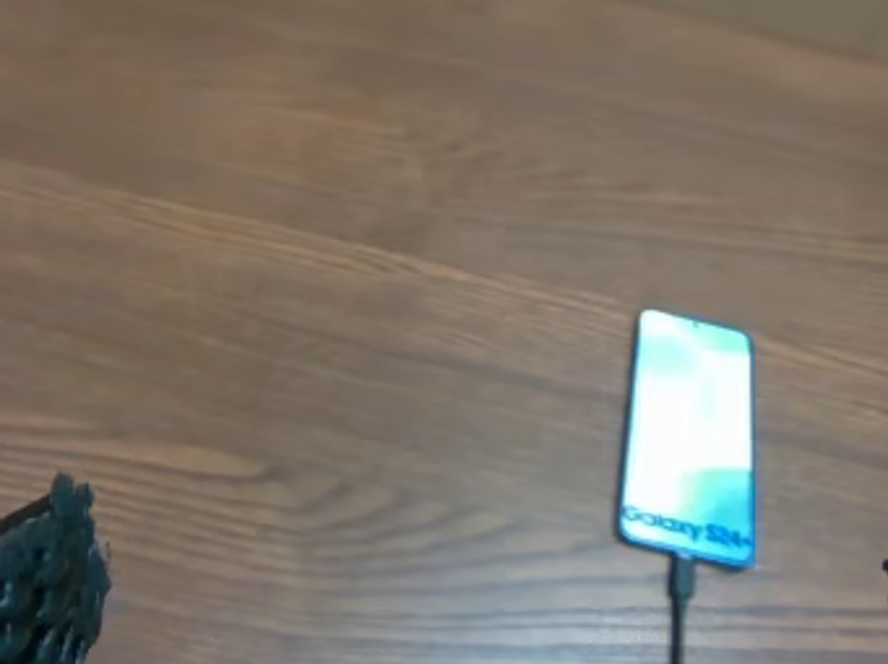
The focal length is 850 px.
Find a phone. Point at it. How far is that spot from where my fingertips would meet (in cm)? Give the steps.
Where the fingertips would meet: at (499, 543), depth ~ 9.5 cm
Phone: at (688, 472), depth ~ 47.6 cm
Ahead = object depth - fingertip depth = 47.6 - 9.5 = 38.1 cm
Right of the fingertips ~ 10.3 cm
Down from the fingertips ~ 9.5 cm
Straight-line distance = sqrt(ahead**2 + right**2 + down**2) = sqrt(38.1**2 + 10.3**2 + 9.5**2) = 40.6 cm
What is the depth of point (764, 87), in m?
0.754
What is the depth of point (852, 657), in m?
0.431
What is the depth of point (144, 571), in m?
0.397
